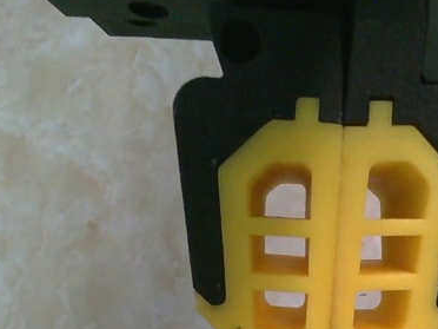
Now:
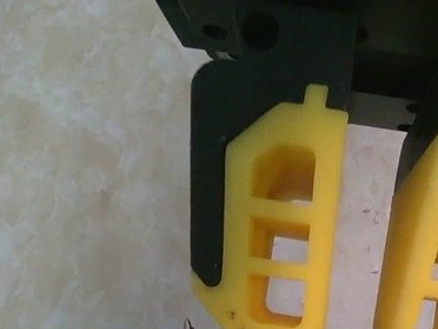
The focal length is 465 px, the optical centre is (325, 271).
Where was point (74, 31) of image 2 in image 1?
[57, 63]
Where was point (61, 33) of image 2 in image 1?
[45, 66]
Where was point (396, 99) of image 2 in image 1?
moved
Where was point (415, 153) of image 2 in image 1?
moved
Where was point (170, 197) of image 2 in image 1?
[157, 226]
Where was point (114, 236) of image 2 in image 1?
[103, 268]
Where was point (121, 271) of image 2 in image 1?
[112, 303]
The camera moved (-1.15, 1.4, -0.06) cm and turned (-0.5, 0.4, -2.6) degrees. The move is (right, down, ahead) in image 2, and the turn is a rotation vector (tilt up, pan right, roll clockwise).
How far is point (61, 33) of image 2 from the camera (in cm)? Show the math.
Match in image 1: (45, 66)
Lens distortion: too large to triangulate
Depth ≈ 43.2 cm
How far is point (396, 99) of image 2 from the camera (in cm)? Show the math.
Match in image 1: it moved, so can't triangulate
Depth ≈ 11.0 cm
